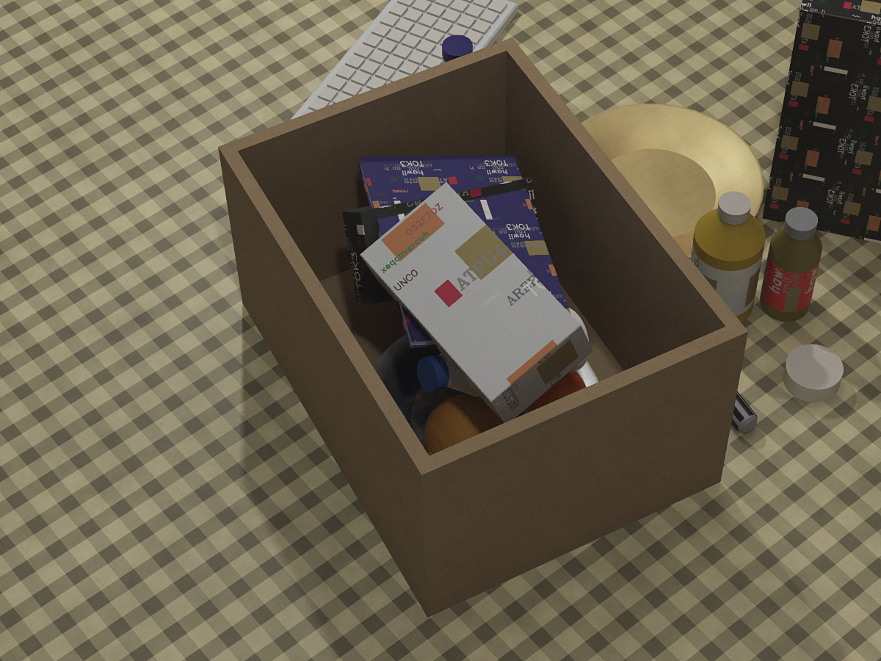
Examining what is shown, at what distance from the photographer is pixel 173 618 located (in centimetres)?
160.5

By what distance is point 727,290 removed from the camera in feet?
5.746

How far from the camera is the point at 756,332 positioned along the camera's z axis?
179.1 centimetres

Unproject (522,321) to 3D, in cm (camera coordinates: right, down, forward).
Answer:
(6.7, -0.8, 151.7)

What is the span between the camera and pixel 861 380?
1754mm

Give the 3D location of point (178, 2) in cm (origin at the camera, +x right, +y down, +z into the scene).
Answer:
(-29.8, -37.3, 210.2)

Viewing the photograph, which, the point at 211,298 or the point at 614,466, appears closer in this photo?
the point at 614,466

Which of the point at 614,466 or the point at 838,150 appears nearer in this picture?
the point at 614,466

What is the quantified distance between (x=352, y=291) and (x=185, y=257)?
17.7cm

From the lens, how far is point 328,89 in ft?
6.513

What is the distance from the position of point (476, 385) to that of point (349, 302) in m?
0.339

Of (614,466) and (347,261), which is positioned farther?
(347,261)

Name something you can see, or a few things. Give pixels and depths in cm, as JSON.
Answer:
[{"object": "cap", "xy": [813, 373], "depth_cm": 173.4}, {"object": "box", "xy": [477, 302], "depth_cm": 153.2}]

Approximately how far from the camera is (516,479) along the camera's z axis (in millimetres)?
1504

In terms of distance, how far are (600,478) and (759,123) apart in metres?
0.565

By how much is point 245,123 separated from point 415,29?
222 mm

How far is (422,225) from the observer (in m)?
1.570

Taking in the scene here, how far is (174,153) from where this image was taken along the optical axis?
1953 mm
